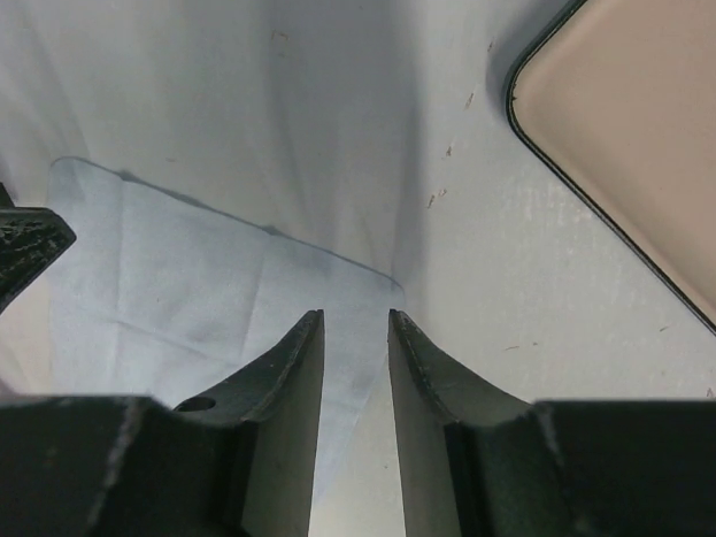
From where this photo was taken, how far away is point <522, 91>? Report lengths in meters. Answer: 0.126 m
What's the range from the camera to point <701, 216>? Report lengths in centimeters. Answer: 13.2 cm
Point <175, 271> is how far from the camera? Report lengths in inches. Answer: 6.9 in
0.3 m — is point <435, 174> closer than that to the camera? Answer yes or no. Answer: Yes
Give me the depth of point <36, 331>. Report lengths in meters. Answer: 0.202 m
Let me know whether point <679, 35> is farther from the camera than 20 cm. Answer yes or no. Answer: No
